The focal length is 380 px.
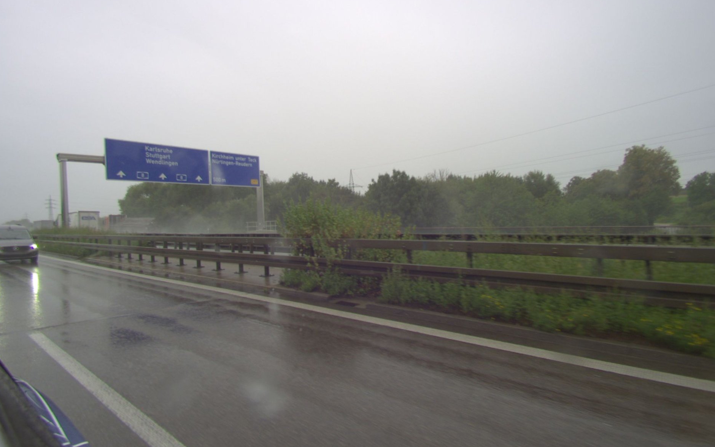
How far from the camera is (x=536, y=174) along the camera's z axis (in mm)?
79118

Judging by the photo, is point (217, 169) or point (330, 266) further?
point (217, 169)

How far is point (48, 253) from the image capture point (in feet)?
79.4

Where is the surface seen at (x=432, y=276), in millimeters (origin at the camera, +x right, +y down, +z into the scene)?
(1349, 923, 6819)

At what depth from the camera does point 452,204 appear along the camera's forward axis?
55910 mm

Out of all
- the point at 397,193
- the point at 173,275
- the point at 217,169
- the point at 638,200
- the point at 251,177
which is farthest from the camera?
the point at 638,200

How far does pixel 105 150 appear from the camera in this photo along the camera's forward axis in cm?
3417

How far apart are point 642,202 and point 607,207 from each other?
18257mm

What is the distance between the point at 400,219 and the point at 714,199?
99308 mm

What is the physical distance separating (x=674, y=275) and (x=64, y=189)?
130 ft

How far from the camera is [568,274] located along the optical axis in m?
5.38

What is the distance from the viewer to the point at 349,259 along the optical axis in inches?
343

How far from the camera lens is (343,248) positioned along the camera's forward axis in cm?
889

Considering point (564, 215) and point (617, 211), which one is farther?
point (617, 211)

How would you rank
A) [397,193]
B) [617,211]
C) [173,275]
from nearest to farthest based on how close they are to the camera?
[173,275] < [397,193] < [617,211]

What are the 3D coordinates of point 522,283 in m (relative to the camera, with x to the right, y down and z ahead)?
(2.50, 0.88, 5.81)

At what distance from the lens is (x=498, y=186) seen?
159 ft

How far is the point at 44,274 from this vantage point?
13.1 meters

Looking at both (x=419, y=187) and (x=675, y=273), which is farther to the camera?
(x=419, y=187)

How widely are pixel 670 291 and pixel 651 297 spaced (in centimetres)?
28

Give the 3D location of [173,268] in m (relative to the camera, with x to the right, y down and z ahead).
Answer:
(-6.59, 1.56, 13.51)

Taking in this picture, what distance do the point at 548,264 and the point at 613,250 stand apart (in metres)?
0.91

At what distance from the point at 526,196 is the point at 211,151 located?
37.8 meters
